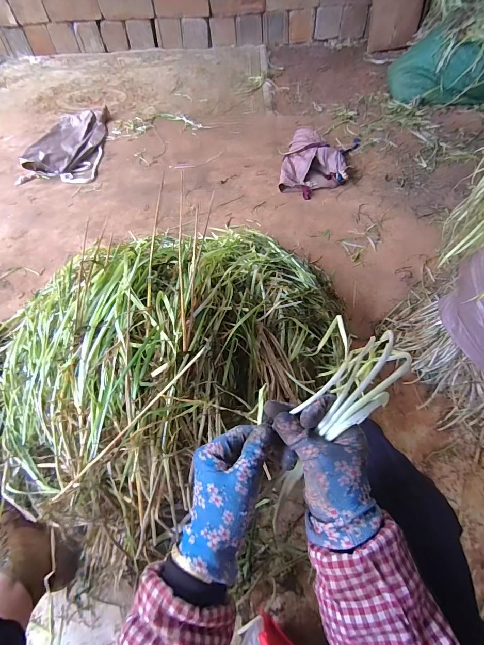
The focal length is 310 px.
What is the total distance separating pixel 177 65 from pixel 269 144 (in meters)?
1.303

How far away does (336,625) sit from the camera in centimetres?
25.8

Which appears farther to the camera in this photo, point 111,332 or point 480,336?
point 480,336

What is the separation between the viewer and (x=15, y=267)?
1106 mm

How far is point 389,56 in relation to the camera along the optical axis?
211.3cm

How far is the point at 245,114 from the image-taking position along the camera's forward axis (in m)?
1.807

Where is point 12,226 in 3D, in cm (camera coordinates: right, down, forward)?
(-93.0, -38.9, 124.0)

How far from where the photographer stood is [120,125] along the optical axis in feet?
5.718

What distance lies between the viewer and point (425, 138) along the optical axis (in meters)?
1.467

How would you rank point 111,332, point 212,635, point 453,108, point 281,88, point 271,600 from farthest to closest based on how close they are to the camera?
1. point 281,88
2. point 453,108
3. point 271,600
4. point 111,332
5. point 212,635

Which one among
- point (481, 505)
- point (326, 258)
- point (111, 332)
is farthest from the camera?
point (326, 258)

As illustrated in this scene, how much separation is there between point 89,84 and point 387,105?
1961mm

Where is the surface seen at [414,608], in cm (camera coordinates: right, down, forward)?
(13.6, 22.6, 24.2)

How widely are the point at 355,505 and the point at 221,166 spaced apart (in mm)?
1529

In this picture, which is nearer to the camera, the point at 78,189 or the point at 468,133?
the point at 78,189

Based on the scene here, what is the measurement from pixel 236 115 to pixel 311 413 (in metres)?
1.989

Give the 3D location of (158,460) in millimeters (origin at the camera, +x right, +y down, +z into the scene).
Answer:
(-126, 208, 463)

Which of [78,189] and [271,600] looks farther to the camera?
[78,189]

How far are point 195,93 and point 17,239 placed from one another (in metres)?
1.525

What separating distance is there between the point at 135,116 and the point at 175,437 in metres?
1.990

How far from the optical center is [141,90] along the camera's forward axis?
2027 millimetres

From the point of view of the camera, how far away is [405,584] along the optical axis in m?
0.245

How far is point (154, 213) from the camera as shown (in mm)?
1244
